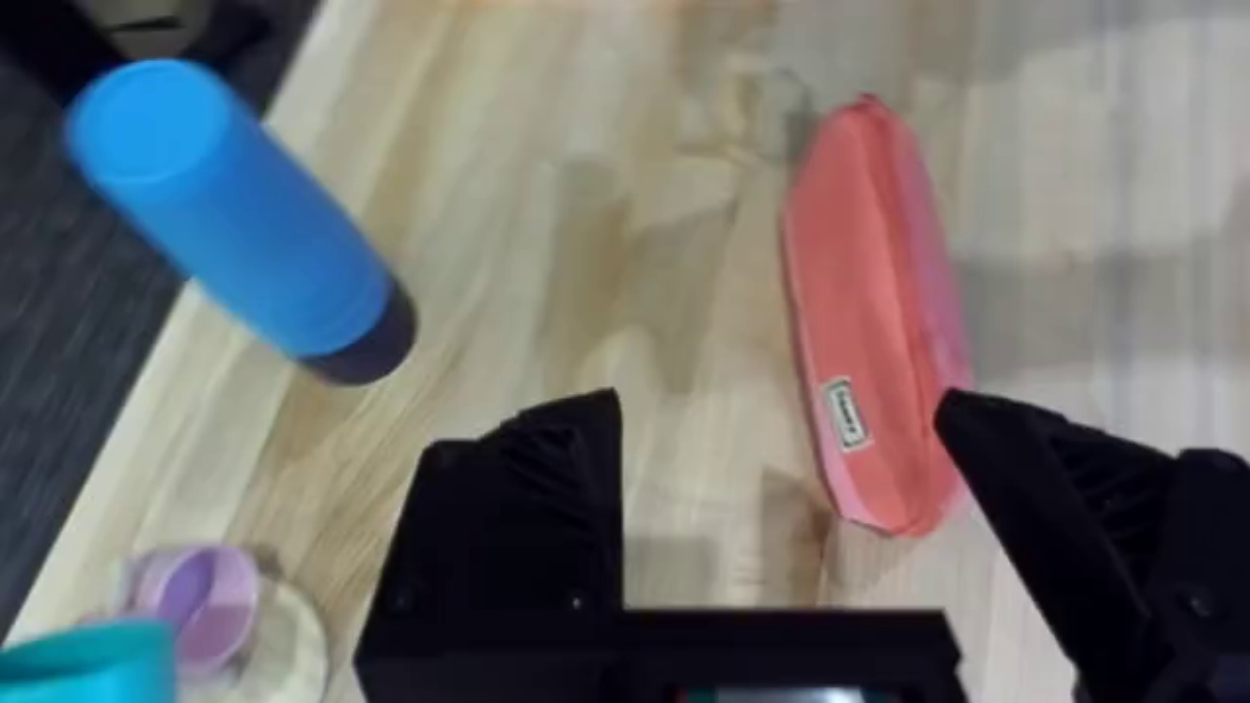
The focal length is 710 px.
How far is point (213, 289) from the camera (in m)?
0.297
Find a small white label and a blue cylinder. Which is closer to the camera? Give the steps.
Small white label: pixel (848, 420), depth ~ 36.2 cm
Blue cylinder: pixel (176, 153), depth ~ 23.8 cm
Comparison: 23.8 < 36.2
Closer: blue cylinder
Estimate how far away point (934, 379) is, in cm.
32.1
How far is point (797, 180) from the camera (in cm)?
42.9
